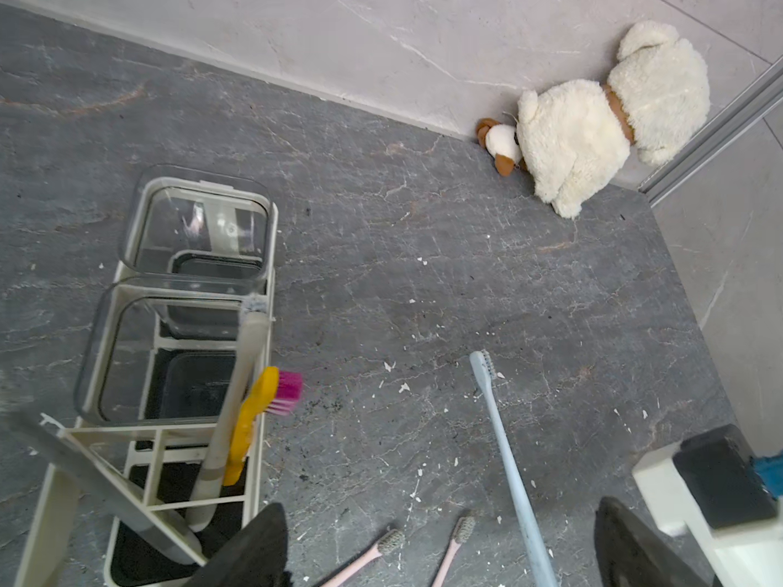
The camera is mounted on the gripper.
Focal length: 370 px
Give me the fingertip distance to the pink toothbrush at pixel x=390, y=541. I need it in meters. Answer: Approx. 0.228 meters.
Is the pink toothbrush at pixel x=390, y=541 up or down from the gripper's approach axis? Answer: Down.
